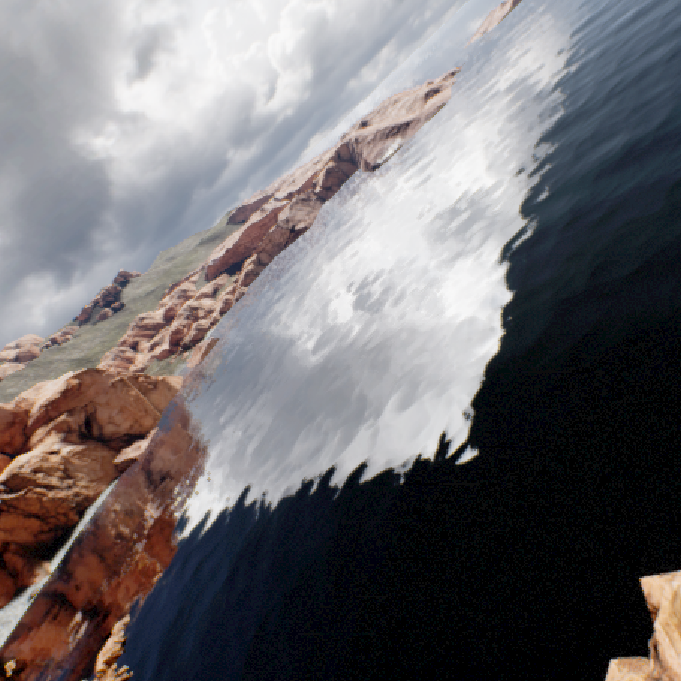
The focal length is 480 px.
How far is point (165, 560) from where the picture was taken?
54.6 metres

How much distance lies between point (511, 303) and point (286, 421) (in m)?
29.7

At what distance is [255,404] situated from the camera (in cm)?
6966

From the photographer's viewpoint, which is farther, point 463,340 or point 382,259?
point 382,259

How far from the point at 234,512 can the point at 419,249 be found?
41343mm

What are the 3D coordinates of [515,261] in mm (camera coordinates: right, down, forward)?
(17016, -7805, 46492)

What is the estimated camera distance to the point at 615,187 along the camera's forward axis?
4306 cm

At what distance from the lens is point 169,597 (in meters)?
48.2

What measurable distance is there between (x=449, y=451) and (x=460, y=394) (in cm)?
535

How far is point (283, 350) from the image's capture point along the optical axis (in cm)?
7816

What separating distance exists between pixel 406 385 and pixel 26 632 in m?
68.6

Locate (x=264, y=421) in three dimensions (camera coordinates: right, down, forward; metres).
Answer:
(-9.97, 10.40, 62.86)

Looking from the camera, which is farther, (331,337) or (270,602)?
(331,337)

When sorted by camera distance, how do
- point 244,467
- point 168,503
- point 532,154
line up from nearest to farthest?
point 244,467 → point 532,154 → point 168,503

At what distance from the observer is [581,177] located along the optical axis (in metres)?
48.8

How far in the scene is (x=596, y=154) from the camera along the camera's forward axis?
164ft

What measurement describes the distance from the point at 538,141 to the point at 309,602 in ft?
202

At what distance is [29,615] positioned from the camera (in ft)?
244

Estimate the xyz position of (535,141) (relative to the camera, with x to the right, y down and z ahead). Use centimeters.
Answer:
(2668, -2741, 6485)

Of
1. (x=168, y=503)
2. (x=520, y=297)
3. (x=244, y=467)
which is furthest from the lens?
(x=168, y=503)

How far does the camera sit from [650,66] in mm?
55709

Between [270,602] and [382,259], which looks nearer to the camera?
[270,602]

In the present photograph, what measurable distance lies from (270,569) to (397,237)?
54.5 metres
